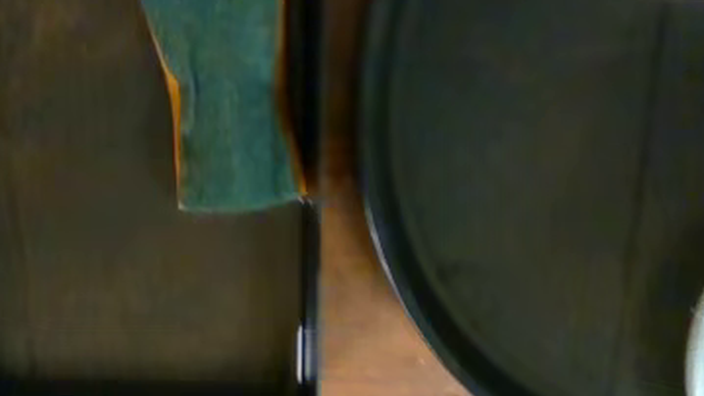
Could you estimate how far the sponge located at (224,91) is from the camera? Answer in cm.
26.4 centimeters
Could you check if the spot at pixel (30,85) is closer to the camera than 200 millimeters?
no
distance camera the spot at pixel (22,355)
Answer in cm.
30.6 centimeters
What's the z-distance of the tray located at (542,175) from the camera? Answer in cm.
30.4 centimeters
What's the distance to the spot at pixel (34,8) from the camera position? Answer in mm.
274 millimeters
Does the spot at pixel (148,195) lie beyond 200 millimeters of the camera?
yes
